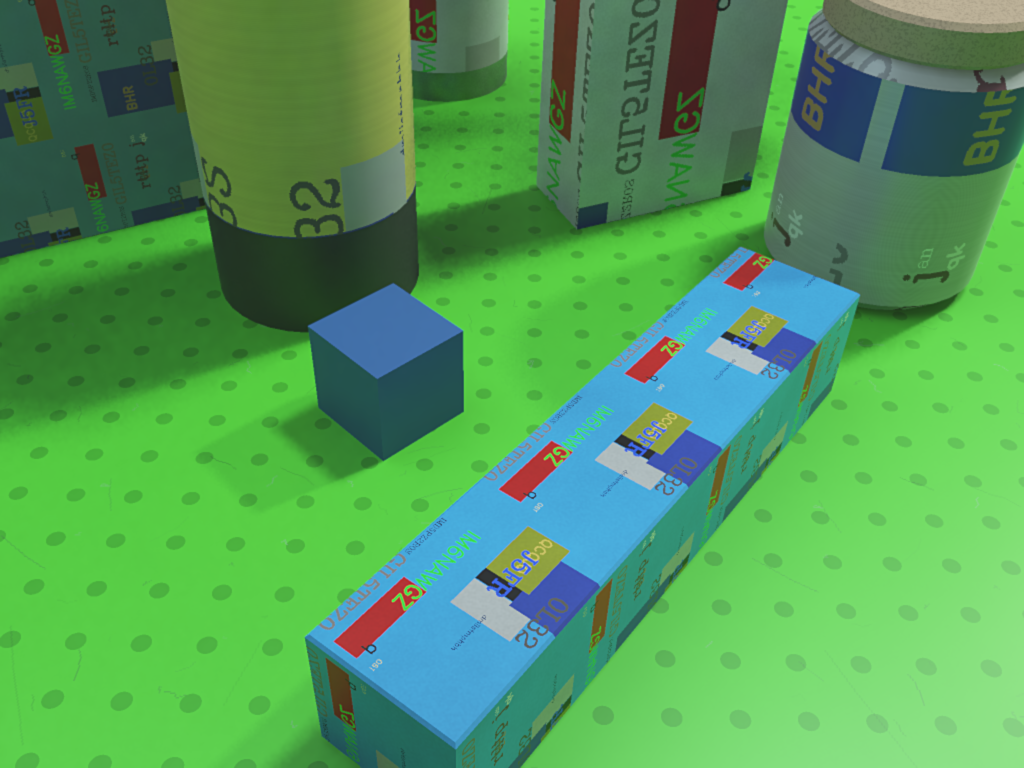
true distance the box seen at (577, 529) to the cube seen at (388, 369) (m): 0.086
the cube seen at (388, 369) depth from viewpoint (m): 0.307
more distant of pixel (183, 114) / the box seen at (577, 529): pixel (183, 114)
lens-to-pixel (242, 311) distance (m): 0.379
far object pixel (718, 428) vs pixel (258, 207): pixel (258, 207)
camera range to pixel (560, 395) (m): 0.352
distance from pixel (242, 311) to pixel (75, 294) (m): 0.066
